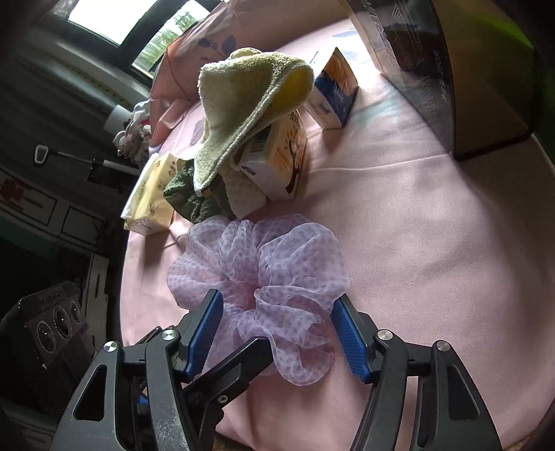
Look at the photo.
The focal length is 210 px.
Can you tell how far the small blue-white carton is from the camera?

The camera is 0.144 m from the small blue-white carton.

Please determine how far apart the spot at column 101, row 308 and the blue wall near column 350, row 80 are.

This photo doesn't show any blue wall.

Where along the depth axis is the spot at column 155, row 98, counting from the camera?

Approximately 0.485 m.

